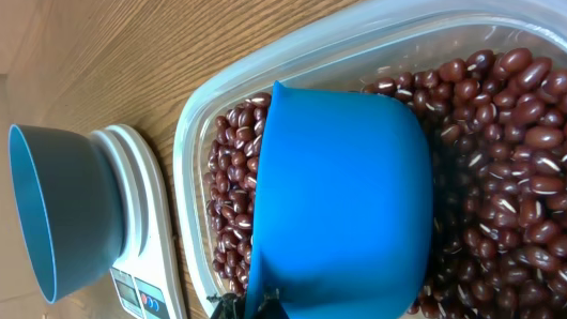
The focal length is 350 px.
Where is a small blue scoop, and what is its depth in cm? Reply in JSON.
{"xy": [343, 218], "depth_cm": 9.2}
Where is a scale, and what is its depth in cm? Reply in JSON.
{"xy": [144, 272], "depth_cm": 34.4}
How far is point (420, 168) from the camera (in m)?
0.099
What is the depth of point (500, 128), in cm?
9.6
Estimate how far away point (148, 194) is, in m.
0.311
